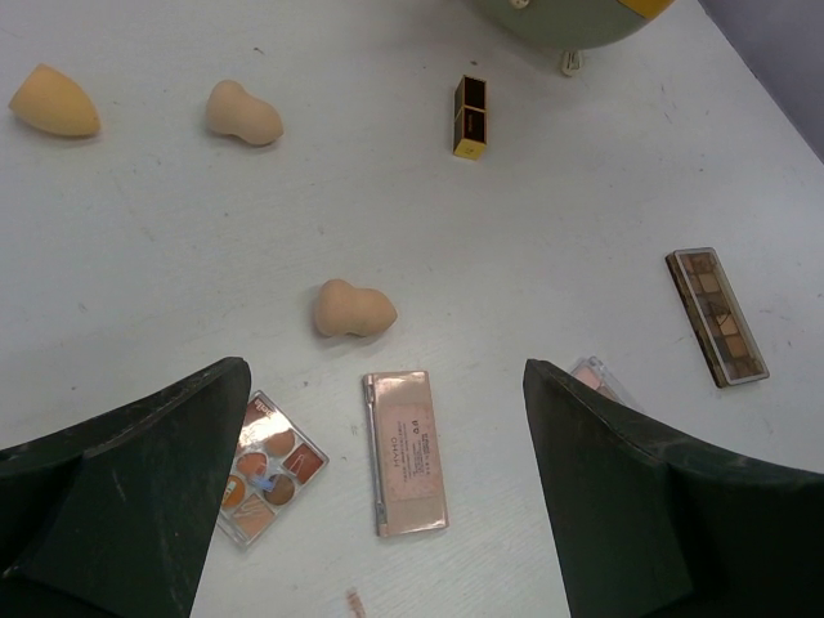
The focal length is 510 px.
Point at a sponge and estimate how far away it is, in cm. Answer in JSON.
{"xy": [353, 309], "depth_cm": 33.5}
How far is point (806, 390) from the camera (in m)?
0.461
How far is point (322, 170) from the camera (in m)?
0.405
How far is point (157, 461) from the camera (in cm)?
9.7
